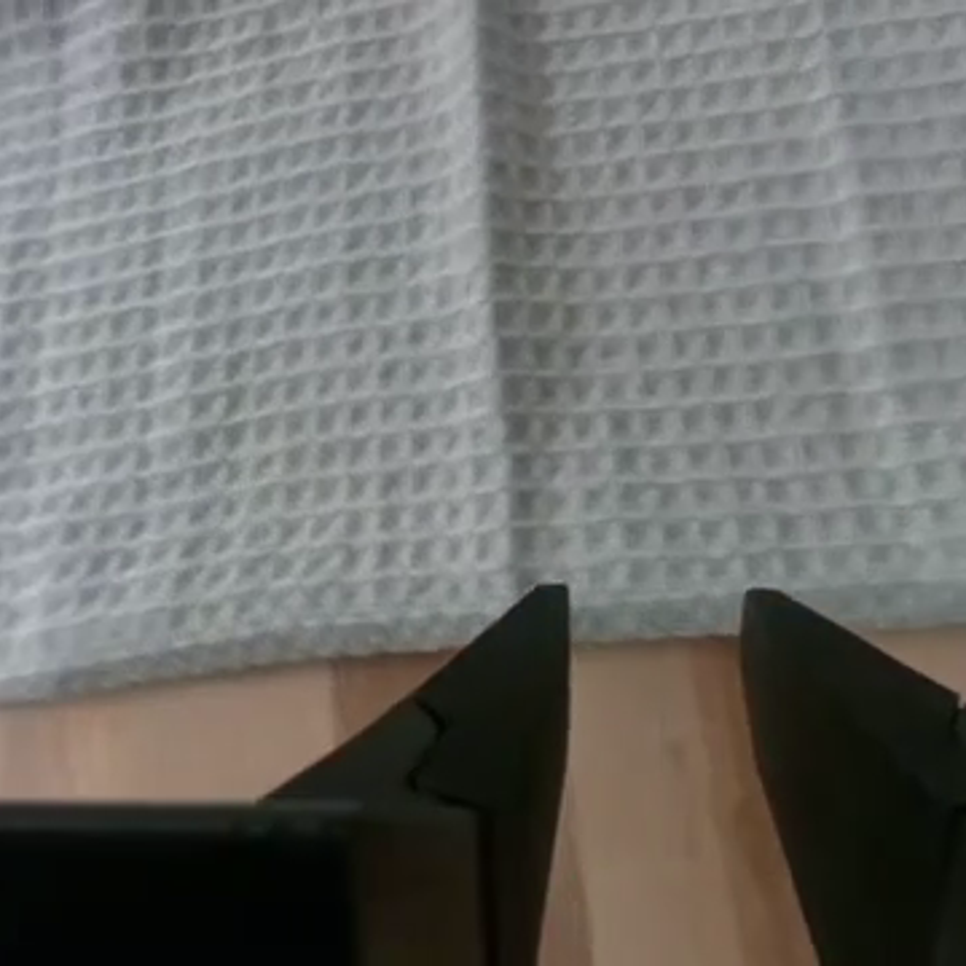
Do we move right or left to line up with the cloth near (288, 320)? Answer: Left
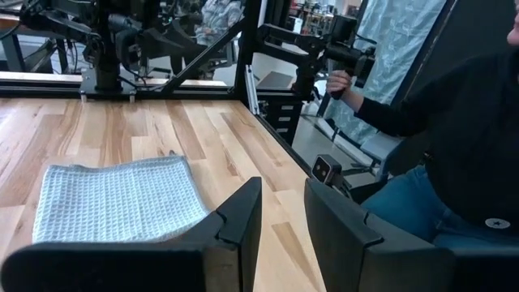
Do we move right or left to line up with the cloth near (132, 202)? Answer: Left
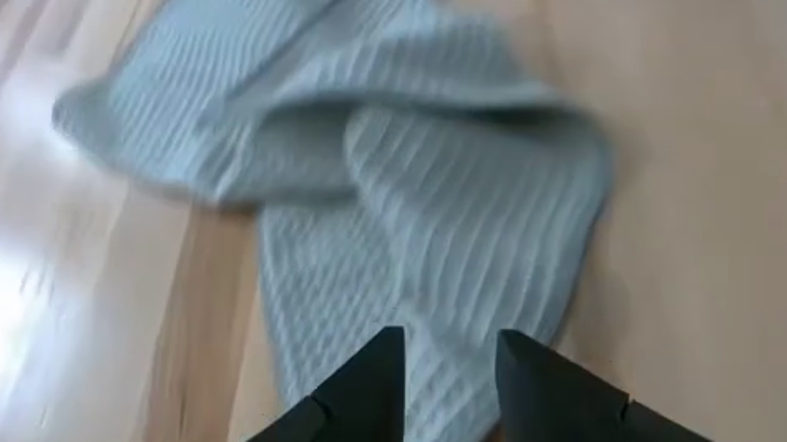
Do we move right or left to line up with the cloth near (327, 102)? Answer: Left
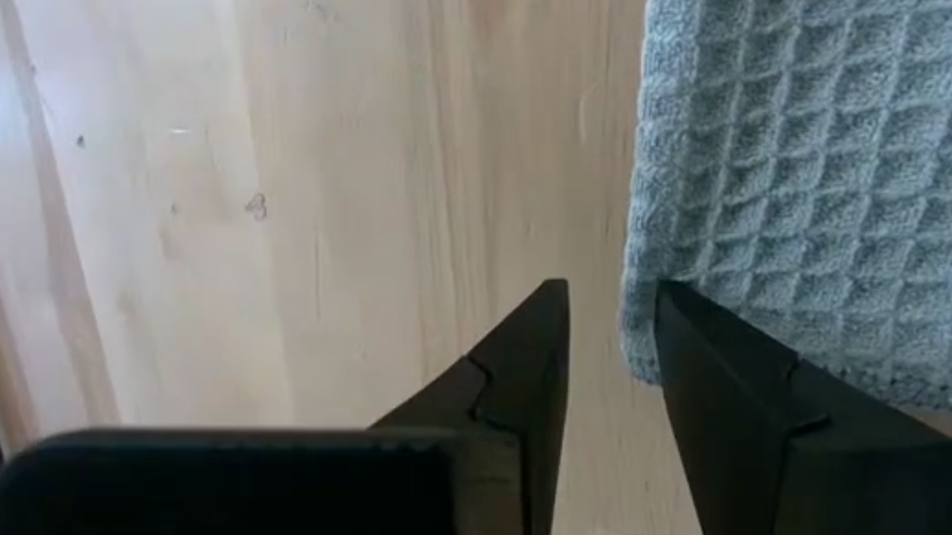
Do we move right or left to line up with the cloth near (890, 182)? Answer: Right
